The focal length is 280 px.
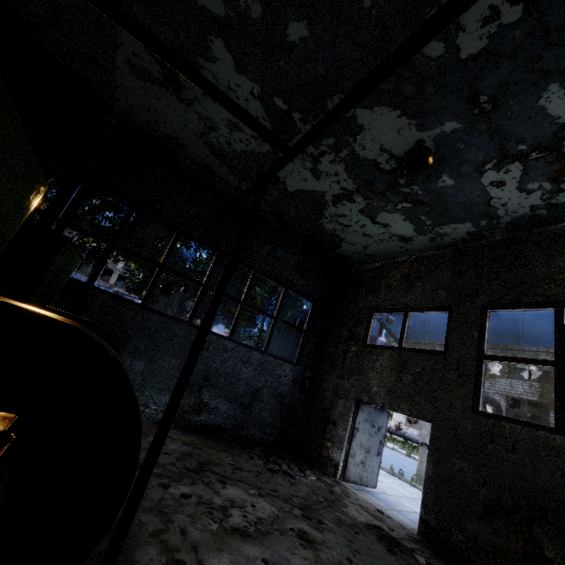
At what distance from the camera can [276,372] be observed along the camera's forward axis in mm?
9266

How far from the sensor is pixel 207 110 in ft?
20.6

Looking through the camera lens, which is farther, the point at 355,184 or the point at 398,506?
the point at 398,506

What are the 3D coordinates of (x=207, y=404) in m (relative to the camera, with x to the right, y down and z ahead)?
(-2.11, 3.46, 7.99)

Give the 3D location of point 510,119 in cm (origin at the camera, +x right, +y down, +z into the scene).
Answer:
(367, -262, 455)

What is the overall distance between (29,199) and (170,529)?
3894mm

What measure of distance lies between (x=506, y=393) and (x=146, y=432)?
29.9 metres

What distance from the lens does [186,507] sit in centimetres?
398

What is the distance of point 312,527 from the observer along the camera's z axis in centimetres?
463

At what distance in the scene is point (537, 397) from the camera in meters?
23.0

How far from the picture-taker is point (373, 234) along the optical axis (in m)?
8.66

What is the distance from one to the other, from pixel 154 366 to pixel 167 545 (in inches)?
189

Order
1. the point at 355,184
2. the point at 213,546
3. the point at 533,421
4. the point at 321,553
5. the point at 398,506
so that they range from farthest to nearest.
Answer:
the point at 533,421 > the point at 398,506 > the point at 355,184 > the point at 321,553 > the point at 213,546

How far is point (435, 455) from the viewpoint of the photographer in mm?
6148

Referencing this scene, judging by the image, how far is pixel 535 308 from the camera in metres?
5.87

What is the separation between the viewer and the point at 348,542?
4527mm

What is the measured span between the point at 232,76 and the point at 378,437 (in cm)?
994

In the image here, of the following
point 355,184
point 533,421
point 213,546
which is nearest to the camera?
point 213,546

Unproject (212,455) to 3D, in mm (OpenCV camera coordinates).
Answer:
(-1590, 3929, 6398)

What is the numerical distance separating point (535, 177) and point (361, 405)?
6965 millimetres

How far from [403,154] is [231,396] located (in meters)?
7.64

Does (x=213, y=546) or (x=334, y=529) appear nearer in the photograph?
(x=213, y=546)
